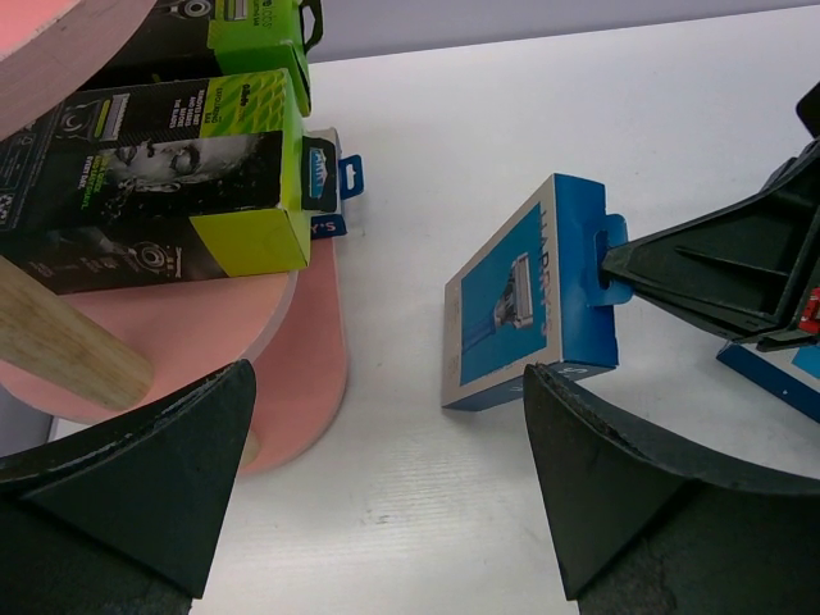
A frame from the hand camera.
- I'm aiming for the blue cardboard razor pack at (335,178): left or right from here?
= left
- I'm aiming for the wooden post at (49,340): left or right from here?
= left
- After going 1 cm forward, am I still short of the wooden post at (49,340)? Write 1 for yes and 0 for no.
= 1
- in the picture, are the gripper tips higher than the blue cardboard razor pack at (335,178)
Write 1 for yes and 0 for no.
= 0
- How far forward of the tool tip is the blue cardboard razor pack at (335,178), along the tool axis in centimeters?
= 15.2
